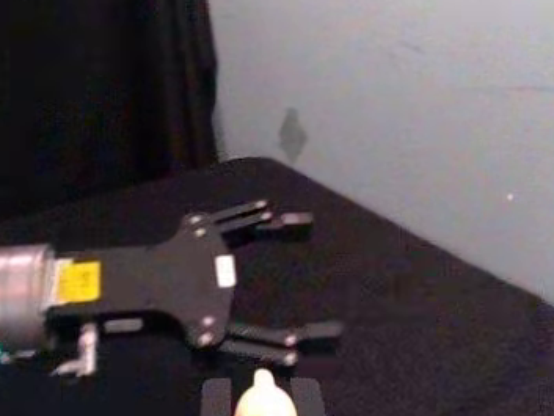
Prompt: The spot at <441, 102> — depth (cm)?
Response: about 55.1 centimetres

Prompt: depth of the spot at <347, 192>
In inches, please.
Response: about 28.3 inches

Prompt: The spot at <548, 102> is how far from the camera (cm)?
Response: about 46.0 centimetres

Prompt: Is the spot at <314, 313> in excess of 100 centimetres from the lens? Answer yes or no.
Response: no

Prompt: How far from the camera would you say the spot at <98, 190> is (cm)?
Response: about 94.1 centimetres

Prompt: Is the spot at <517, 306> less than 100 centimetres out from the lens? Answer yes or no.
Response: yes

